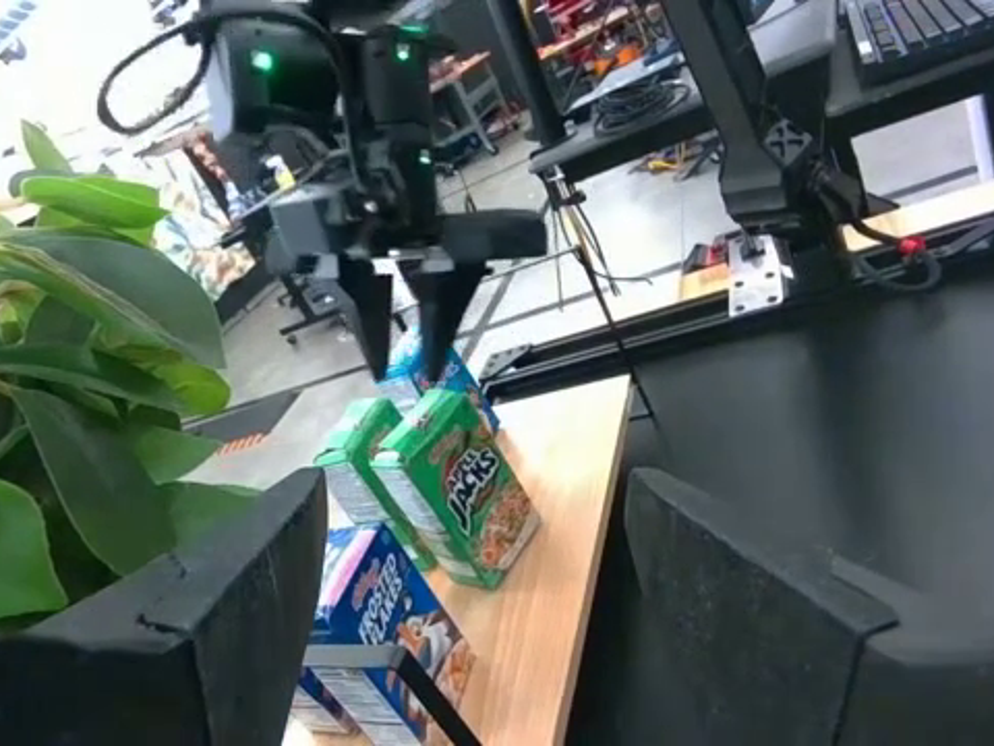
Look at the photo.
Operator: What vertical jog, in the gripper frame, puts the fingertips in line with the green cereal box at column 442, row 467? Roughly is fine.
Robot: down: 6 in
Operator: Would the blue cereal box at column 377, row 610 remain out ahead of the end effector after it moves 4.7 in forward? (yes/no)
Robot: yes
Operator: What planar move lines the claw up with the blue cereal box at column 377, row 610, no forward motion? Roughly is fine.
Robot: left: 1 in, then down: 7 in
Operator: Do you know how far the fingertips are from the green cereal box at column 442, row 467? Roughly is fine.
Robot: approx. 14 in
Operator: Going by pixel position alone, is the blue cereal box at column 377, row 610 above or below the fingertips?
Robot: below
